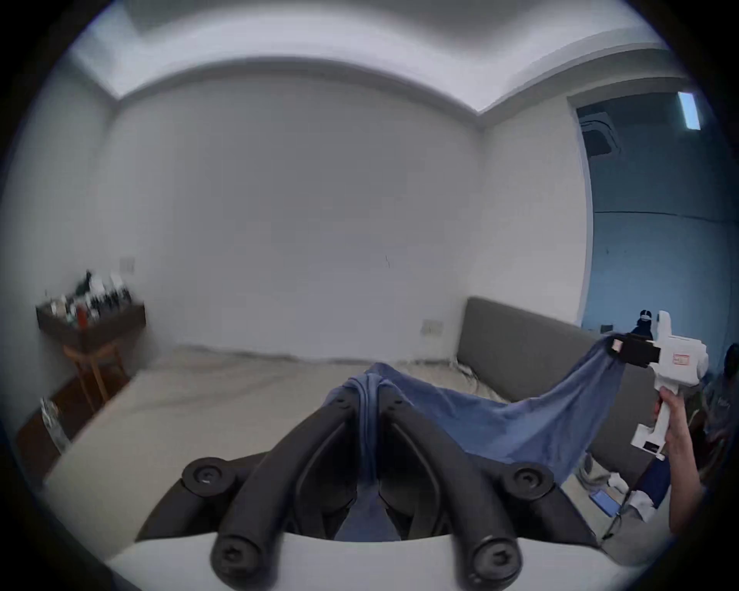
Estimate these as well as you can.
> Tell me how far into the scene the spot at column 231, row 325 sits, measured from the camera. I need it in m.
Approx. 1.133 m
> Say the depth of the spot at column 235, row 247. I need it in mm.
Approx. 1069 mm
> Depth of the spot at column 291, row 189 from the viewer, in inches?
Approx. 43.1 in
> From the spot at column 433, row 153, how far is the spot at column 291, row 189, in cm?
Approx. 97.3 cm
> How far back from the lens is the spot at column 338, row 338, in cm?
Approx. 131.9 cm
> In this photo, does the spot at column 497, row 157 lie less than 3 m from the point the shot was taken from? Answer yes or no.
Yes
